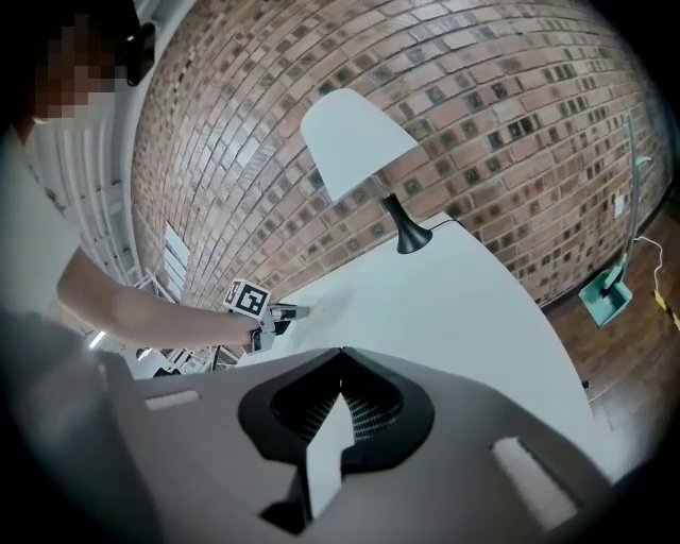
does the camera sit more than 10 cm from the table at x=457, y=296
Yes.

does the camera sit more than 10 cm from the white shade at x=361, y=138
Yes.

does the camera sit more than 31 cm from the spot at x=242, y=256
Yes.

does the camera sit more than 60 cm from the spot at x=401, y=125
No.

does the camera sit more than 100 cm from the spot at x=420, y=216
No.

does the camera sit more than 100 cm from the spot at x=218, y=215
No.

